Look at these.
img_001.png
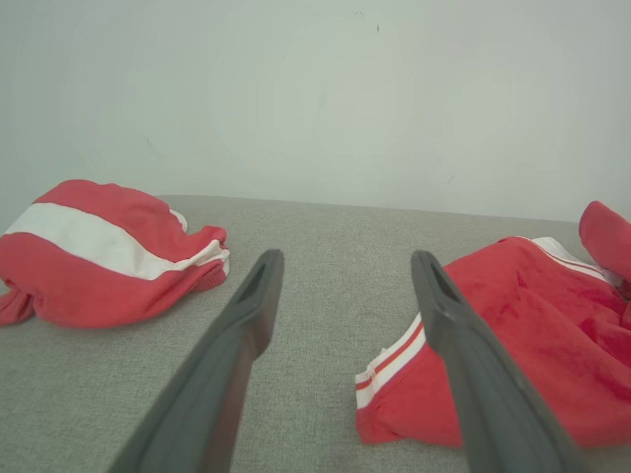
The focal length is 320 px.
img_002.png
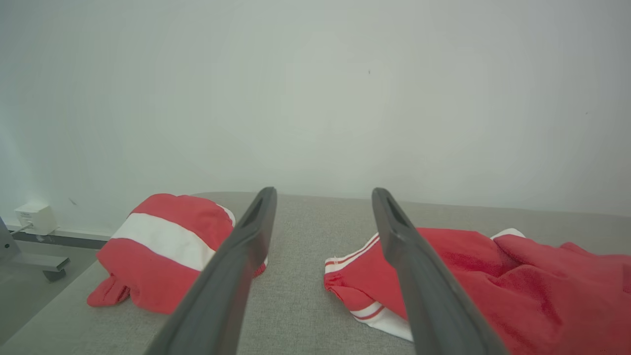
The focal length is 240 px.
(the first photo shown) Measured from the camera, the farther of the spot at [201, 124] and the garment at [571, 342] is the spot at [201, 124].
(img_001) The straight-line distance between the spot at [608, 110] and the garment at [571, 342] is sixty-two centimetres.
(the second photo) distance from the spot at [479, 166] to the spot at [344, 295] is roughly fifty-nine centimetres
